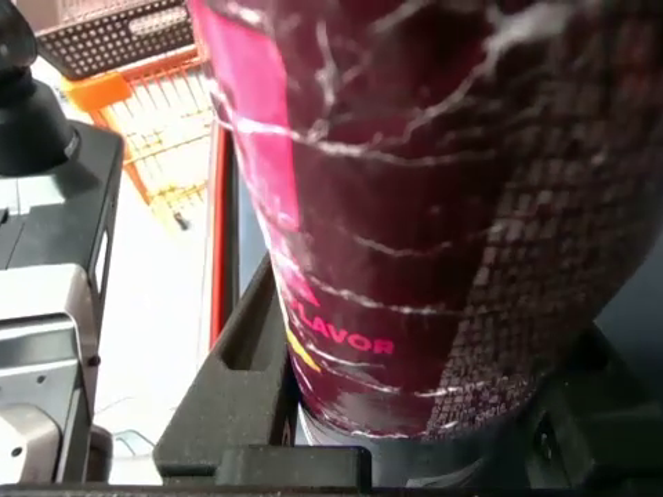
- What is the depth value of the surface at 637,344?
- about 17.6cm
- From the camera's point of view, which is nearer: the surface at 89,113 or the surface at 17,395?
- the surface at 17,395
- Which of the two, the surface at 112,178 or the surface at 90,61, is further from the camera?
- the surface at 90,61
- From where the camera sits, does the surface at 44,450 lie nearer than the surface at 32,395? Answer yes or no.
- yes
